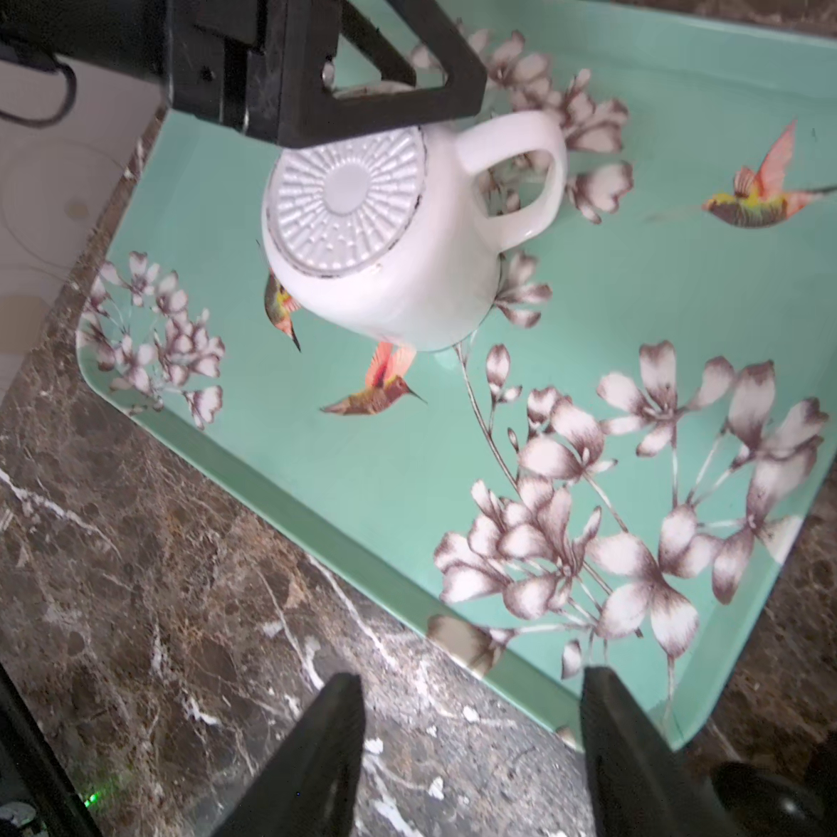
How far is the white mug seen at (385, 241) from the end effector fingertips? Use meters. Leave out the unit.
0.143

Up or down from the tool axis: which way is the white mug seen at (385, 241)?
up

